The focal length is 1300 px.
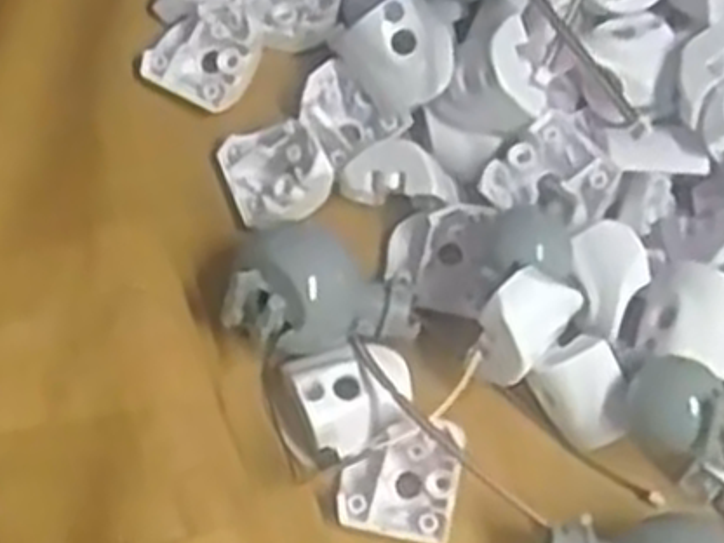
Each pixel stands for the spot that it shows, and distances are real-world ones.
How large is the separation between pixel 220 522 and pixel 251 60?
0.147m

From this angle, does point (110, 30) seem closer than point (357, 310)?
No

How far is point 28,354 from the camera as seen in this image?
364mm

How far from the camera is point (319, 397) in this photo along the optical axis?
0.352 metres

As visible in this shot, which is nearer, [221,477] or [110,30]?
[221,477]

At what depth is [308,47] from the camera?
415mm

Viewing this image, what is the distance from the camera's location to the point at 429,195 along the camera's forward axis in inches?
14.59

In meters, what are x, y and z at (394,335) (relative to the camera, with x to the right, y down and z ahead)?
(0.009, 0.018, 0.362)

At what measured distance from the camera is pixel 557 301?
0.344 metres

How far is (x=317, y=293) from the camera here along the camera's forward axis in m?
0.353

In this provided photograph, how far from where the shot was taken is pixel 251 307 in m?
0.350

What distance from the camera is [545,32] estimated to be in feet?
1.262

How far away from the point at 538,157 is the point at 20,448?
169 mm

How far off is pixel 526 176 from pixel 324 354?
81mm

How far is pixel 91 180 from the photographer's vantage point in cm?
39.3

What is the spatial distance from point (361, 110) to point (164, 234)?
72mm

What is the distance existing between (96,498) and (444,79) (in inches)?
6.16

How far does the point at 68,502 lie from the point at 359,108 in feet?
0.487

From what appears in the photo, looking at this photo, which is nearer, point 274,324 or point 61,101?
point 274,324

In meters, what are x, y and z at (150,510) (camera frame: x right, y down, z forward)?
(-0.056, 0.063, 0.337)

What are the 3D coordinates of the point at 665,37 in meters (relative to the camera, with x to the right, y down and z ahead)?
(0.090, -0.069, 0.387)
